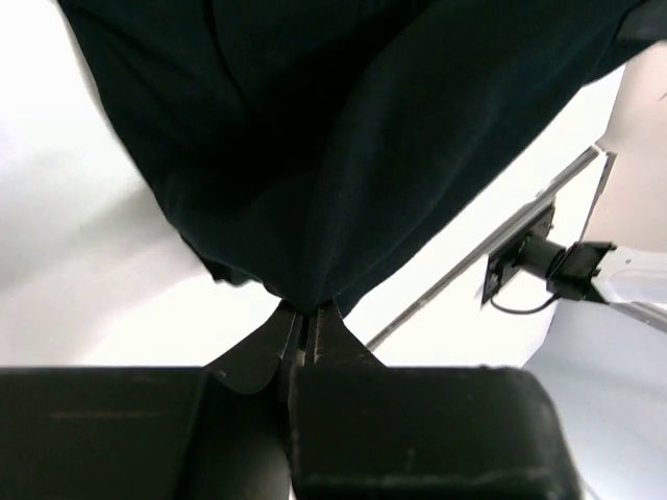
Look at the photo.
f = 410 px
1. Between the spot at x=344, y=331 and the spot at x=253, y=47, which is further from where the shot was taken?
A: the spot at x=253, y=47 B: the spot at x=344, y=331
A: the spot at x=253, y=47
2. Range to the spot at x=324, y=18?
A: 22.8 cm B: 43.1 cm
A: 22.8 cm
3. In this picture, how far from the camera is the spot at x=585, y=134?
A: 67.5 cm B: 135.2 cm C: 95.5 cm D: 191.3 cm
A: 67.5 cm
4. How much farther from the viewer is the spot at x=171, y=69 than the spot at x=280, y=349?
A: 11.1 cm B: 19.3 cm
A: 11.1 cm
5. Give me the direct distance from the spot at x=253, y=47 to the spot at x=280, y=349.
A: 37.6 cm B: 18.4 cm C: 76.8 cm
B: 18.4 cm
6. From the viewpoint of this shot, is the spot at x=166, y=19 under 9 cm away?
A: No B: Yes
A: No
